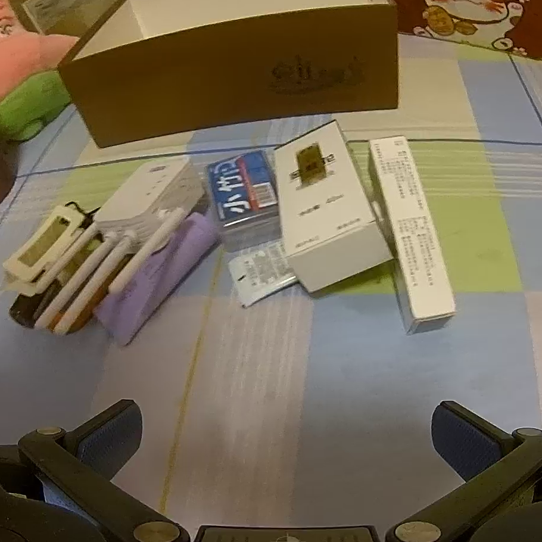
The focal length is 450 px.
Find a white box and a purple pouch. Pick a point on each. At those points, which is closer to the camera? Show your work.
White box: at (332, 233), depth: about 25.6 cm
Purple pouch: at (124, 311), depth: about 31.1 cm
Depths: 25.6 < 31.1
Closer to the camera: white box
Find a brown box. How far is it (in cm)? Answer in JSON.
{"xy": [299, 34], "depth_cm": 35.0}
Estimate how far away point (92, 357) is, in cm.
30.5
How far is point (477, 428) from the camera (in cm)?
10.3
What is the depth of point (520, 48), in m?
0.446
